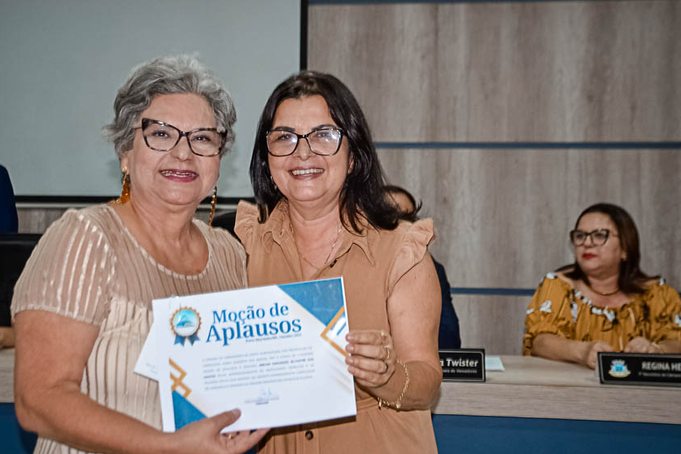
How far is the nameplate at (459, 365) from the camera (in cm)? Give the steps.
Edge pixels: (441, 365), (485, 365)
Actual size ~ 15.1 cm
Size in the image = 485 - 441 = 44 px
Focal length ~ 600 px
Depth = focal length * actual size / size in the image = 600 * 15.1 / 44 = 205.9 cm
